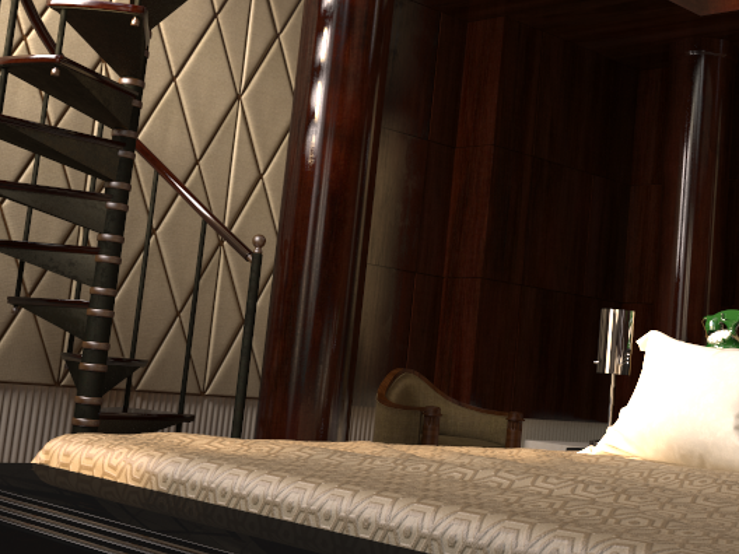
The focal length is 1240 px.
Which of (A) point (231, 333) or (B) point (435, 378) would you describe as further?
(B) point (435, 378)

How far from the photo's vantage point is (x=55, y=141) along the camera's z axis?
382 centimetres

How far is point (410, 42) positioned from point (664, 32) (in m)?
1.18

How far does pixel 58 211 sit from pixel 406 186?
2.00 m

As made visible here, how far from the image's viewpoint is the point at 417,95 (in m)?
5.61

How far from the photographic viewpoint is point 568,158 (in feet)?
19.5

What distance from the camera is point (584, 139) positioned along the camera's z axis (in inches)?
237

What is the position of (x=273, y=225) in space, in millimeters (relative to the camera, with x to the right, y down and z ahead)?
(-385, -209, 5086)

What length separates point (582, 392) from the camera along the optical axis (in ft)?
19.8

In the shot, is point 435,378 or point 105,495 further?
point 435,378

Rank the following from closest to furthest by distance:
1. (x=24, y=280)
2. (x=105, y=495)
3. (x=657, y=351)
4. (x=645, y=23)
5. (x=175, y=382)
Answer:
(x=105, y=495), (x=657, y=351), (x=24, y=280), (x=175, y=382), (x=645, y=23)

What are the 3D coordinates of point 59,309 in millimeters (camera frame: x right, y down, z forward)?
(-976, 100, 4055)

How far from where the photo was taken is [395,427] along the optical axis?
4.61 metres

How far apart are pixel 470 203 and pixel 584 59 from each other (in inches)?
40.2

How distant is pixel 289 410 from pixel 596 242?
2.54 m

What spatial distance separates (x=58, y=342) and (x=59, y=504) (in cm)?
295

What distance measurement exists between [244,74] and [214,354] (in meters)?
1.11

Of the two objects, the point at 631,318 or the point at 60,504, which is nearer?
the point at 60,504

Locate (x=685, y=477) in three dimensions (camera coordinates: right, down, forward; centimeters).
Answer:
(53, 34, 206)

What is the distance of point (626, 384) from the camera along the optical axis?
6.17 metres

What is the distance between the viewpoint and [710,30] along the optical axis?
18.0 feet

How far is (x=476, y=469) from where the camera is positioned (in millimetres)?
1859

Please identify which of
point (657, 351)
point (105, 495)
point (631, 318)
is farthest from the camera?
point (631, 318)
